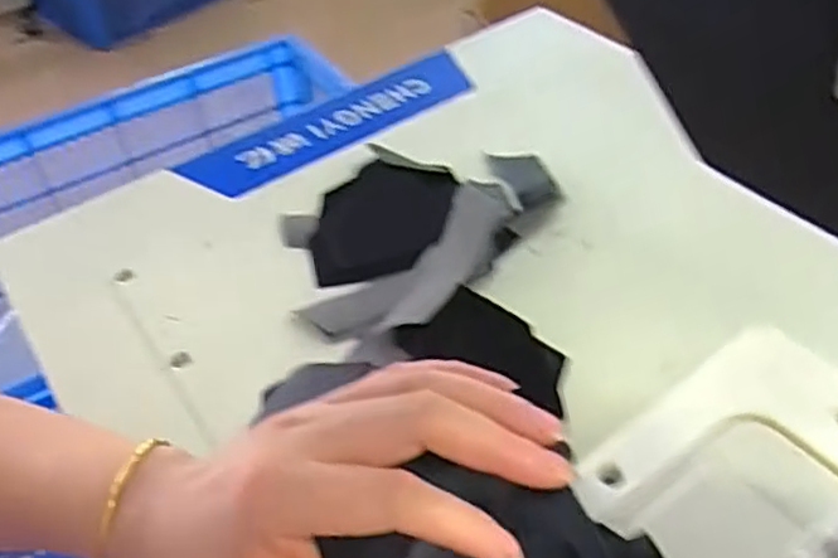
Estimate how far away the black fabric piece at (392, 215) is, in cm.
55.8
